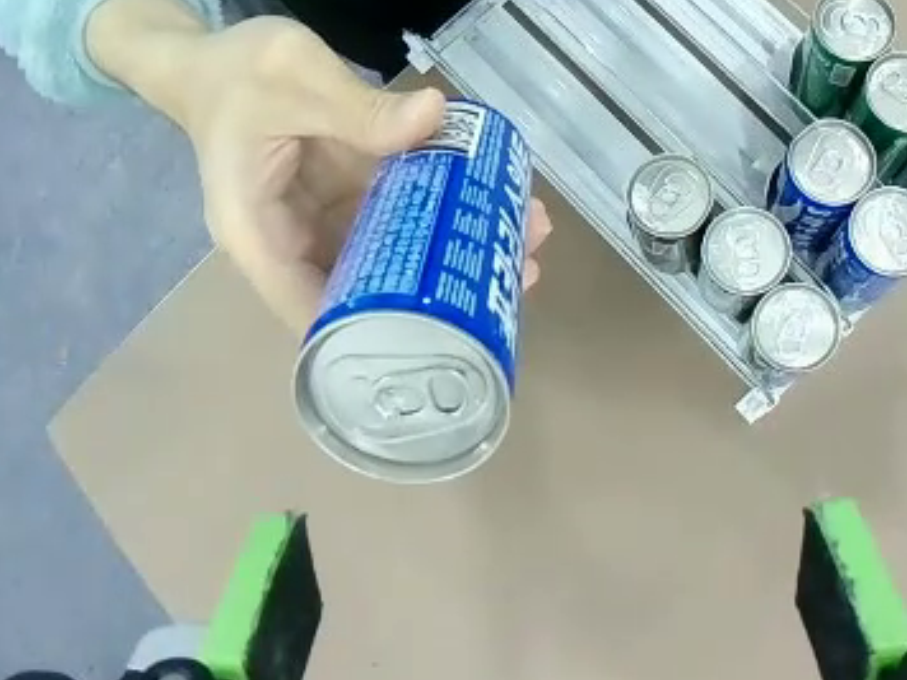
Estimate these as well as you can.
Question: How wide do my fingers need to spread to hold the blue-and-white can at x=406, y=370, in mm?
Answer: 46

